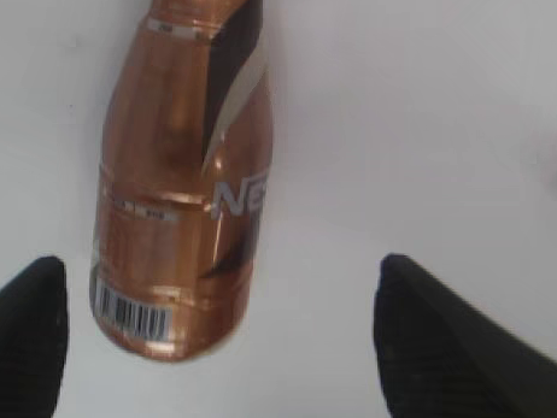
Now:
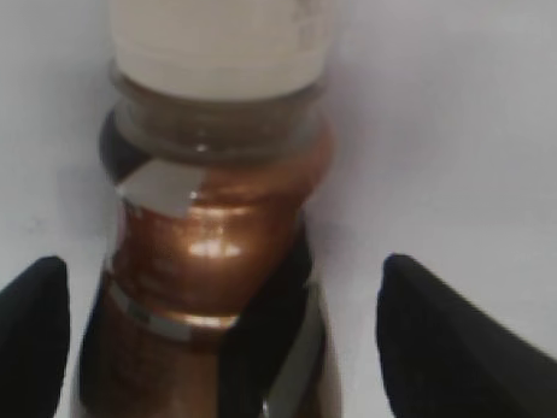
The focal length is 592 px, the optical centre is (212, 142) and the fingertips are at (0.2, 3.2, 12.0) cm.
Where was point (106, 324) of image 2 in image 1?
[142, 46]
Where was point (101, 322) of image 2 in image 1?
[138, 48]
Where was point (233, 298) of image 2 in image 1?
[220, 15]
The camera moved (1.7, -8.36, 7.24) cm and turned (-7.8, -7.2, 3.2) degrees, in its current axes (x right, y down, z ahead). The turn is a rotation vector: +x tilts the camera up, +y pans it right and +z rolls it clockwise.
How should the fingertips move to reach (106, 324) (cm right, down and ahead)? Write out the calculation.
In image 1: (142, 46)
Lens distortion: small
Corrected for the turn = (142, 46) rotated by (7.8, 7.2, -3.2) degrees = (208, -36)
Parallax in y = -36 - 324 = -360 px
Pixels from centre = -36 - 142 = -178 px
Depth = (focal length * move down - pixels from centre * move ahead) / parallax = (592 * (-8.36) - (-178) * 7.24) / (-360) = (-4949.12 - (-1288.72)) / (-360) = -3660.4 / (-360) = 10.2 cm
Right of the camera = (x - centre x) * depth / focal length = (106 - 212) * 10.2 / 592 = -1.8 cm
Down from the camera = (y - centre y) * depth / focal length = (324 - 142) * 10.2 / 592 = 3.1 cm
Offset = (right, down, depth) - fingertips = (-1.8, 3.1, 10.2) - (0.2, 3.2, 12.0) = (-2.0, -0.1, -1.8) cm
Would closing now pinch that exact spot? maybe
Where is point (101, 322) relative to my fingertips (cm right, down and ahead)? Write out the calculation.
In image 1: (138, 48)
Lens distortion: small
Corrected for the turn = (138, 48) rotated by (7.8, 7.2, -3.2) degrees = (204, -34)
Parallax in y = -34 - 322 = -356 px
Pixels from centre = -34 - 142 = -176 px
Depth = (focal length * move down - pixels from centre * move ahead) / parallax = (592 * (-8.36) - (-176) * 7.24) / (-356) = (-4949.12 - (-1274.24)) / (-356) = -3674.88 / (-356) = 10.3 cm
Right of the camera = (x - centre x) * depth / focal length = (101 - 212) * 10.3 / 592 = -1.9 cm
Down from the camera = (y - centre y) * depth / focal length = (322 - 142) * 10.3 / 592 = 3.1 cm
Offset = (right, down, depth) - fingertips = (-1.9, 3.1, 10.3) - (0.2, 3.2, 12.0) = (-2.1, -0.1, -1.7) cm
Would closing now pinch that exact spot? maybe
